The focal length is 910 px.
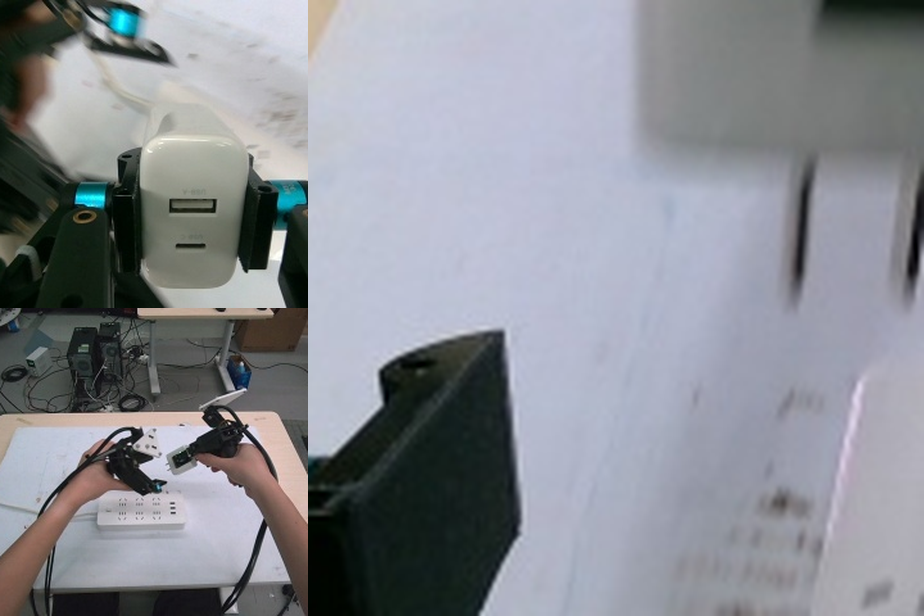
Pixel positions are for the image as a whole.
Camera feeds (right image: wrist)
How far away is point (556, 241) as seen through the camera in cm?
34.3

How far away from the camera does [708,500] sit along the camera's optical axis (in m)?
0.27

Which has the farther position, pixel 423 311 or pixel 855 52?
pixel 423 311

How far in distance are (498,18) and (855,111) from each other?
11.54 inches

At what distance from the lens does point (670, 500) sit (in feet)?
0.92

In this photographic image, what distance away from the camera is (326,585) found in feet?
0.25

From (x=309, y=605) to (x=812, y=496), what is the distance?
0.675 ft

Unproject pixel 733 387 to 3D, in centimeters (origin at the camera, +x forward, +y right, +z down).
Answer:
(28.9, 3.8, 2.6)

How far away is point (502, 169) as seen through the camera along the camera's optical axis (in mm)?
369

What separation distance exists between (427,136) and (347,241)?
0.176ft

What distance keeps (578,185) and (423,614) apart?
0.28m

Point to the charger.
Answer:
(741, 48)

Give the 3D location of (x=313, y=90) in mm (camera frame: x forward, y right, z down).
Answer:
(434, -131, -95)

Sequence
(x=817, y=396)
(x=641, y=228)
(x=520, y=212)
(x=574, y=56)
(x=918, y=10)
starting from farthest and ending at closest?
1. (x=574, y=56)
2. (x=520, y=212)
3. (x=641, y=228)
4. (x=817, y=396)
5. (x=918, y=10)

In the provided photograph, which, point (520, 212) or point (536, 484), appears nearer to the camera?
point (536, 484)

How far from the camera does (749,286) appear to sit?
0.994 ft

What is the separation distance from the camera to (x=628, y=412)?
29.9 cm

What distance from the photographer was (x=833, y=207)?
30.5cm
